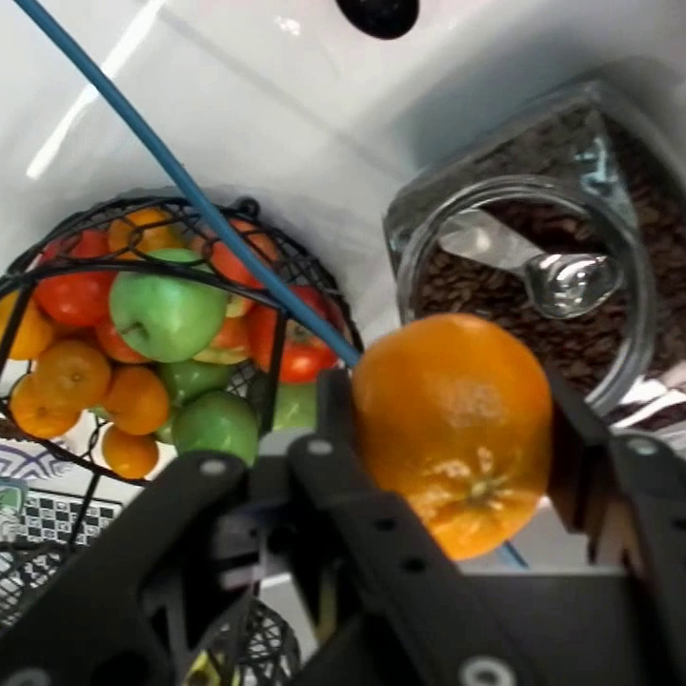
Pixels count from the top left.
Suppose the round clementine @ 453,411 is dragged straight away from the apple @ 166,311. Which way does it move in the camera's view, right or left?
=> right
Pulled directly away from the camera, would the round clementine @ 453,411 lead the way ahead of the apple?
=> no
Picture this frame reflected across its vertical center line. On which side of the apple, right or left, does the round clementine @ 453,411 land?
=> left
If the round clementine @ 453,411 were moved to exactly where the apple is, would it look smaller in the photo?
=> yes
